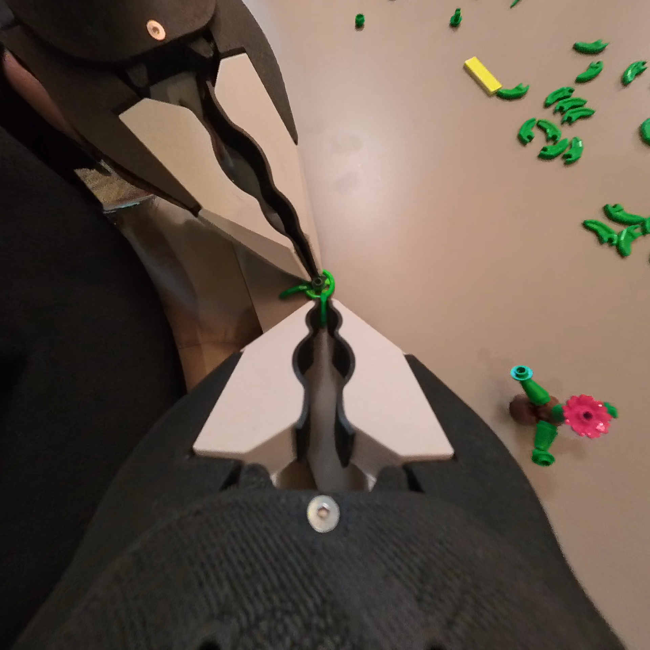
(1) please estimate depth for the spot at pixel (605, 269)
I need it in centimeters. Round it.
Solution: 15 cm
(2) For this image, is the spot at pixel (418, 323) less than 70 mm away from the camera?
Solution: no
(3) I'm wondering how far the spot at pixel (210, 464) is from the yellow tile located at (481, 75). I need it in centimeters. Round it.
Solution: 27 cm
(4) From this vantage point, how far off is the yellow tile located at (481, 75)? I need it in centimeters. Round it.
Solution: 18 cm
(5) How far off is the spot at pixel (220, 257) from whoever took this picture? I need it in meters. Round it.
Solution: 0.19 m
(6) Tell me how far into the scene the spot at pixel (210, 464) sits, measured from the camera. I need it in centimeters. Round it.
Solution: 6 cm
